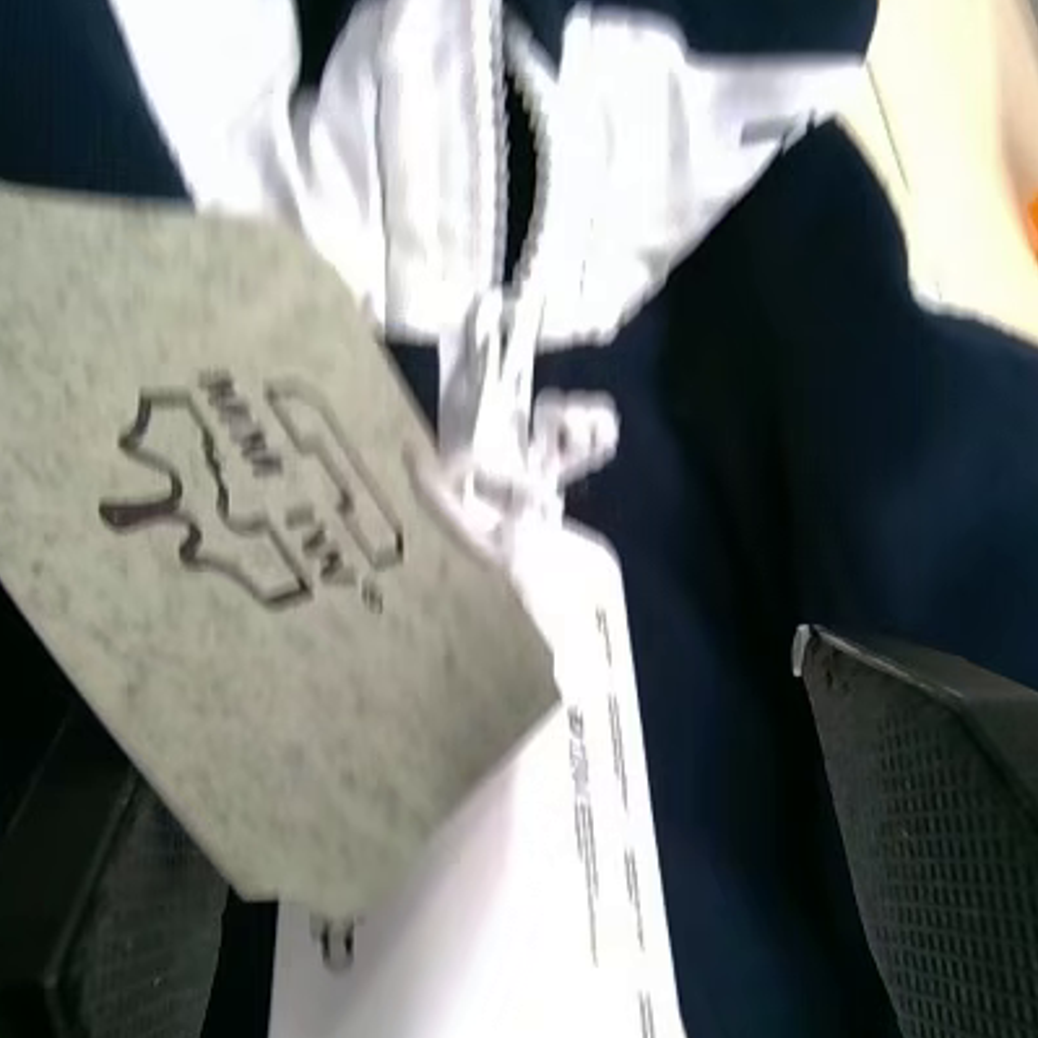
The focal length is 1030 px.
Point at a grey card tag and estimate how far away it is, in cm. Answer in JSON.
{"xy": [152, 401], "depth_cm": 8.3}
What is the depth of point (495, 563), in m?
0.107
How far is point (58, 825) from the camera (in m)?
0.064
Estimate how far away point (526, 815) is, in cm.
10.6
